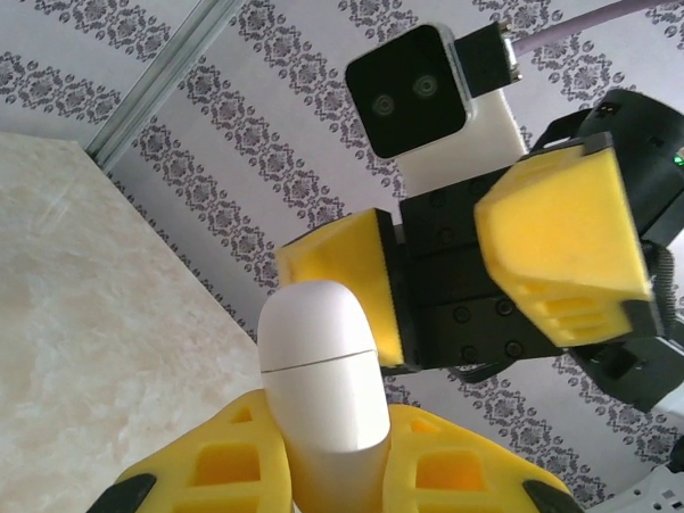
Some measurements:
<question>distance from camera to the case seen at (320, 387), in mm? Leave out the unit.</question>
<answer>72</answer>
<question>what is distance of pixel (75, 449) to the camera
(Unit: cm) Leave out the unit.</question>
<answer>35.9</answer>
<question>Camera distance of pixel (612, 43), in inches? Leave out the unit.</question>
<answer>24.0</answer>
